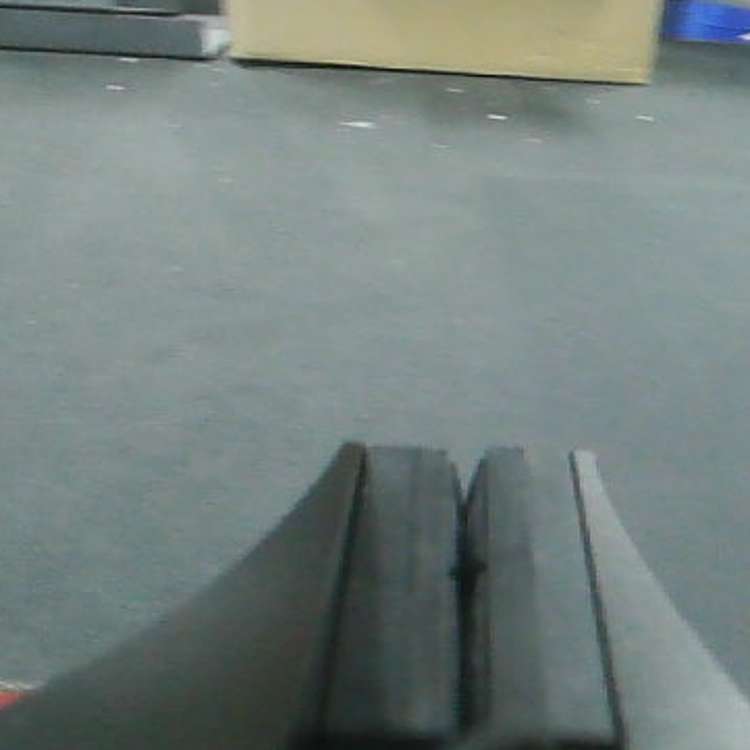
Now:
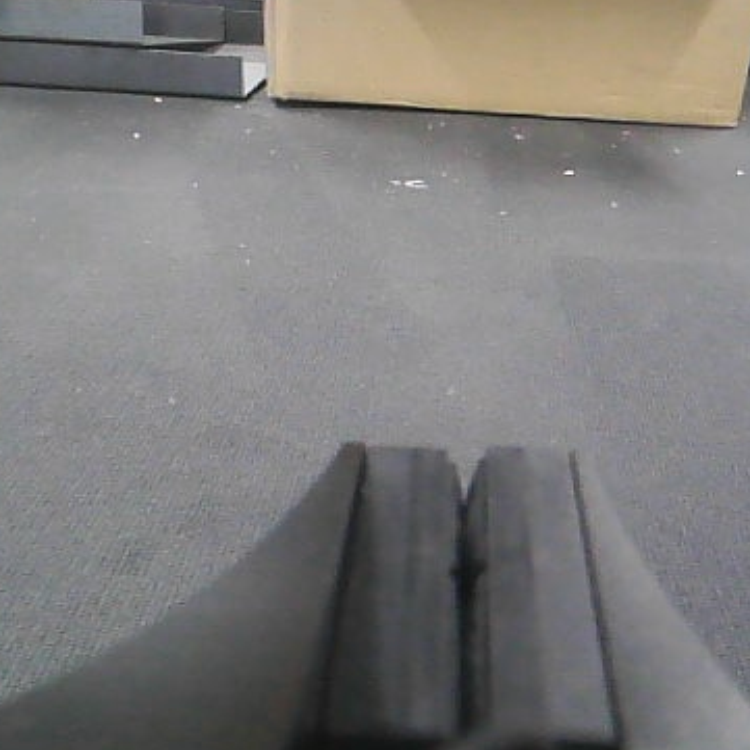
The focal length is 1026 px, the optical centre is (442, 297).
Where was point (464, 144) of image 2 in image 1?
[405, 96]
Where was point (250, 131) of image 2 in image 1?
[214, 88]
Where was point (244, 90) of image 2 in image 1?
[207, 51]
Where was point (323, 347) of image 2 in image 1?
[291, 241]
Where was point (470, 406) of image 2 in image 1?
[411, 278]
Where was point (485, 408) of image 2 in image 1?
[422, 279]
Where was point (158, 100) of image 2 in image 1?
[129, 61]
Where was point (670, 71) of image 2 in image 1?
[587, 34]
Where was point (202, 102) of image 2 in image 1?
[169, 62]
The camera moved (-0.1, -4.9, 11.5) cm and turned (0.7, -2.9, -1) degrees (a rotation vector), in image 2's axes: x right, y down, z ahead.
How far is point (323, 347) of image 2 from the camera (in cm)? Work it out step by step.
Match in image 1: (291, 241)
Lens distortion: small
Without the rotation = (291, 241) rotated by (-0.7, 2.9, 1) degrees = (345, 252)
Disparity in y = 252 - 347 = -95 px
Pixels from centre = 252 - 297 = -45 px
Depth = (focal length * move down - pixels from centre * move ahead) / disparity = (1026 * (-4.9) - (-45) * 11.5) / (-95) = (-5027.4 - (-517.5)) / (-95) = -4509.9 / (-95) = 47.5 cm
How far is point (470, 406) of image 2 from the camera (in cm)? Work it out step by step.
Match in image 1: (411, 278)
Lens distortion: small
Without the rotation = (411, 278) rotated by (-0.7, 2.9, 1) degrees = (463, 290)
Disparity in y = 290 - 406 = -116 px
Pixels from centre = 290 - 297 = -7 px
Depth = (focal length * move down - pixels from centre * move ahead) / disparity = (1026 * (-4.9) - (-7) * 11.5) / (-116) = (-5027.4 - (-80.5)) / (-116) = -4946.9 / (-116) = 42.6 cm
